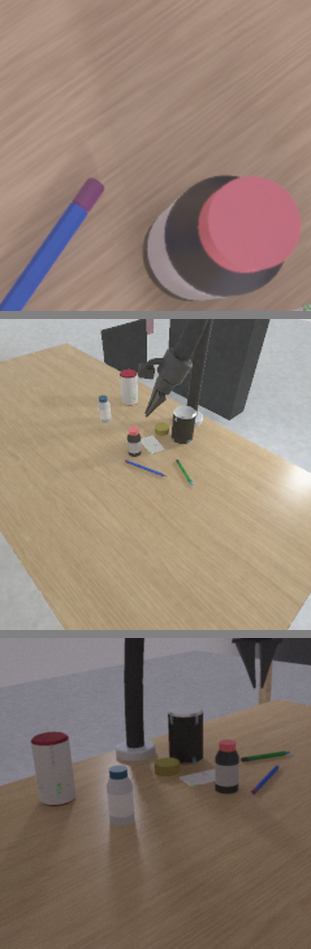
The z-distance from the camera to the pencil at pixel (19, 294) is 10.5 inches.
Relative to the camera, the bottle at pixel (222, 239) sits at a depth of 8.0 inches.
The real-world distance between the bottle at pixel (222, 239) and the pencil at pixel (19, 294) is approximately 4.3 inches.
